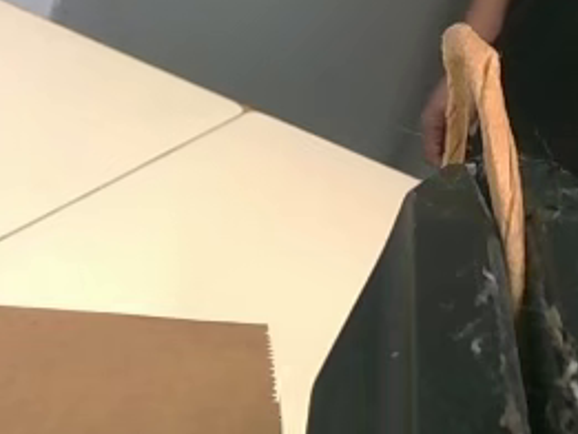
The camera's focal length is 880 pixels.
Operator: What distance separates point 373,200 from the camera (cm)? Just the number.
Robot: 58.2
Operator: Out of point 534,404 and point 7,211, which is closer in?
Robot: point 534,404
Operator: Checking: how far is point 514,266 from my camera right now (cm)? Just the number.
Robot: 7.0
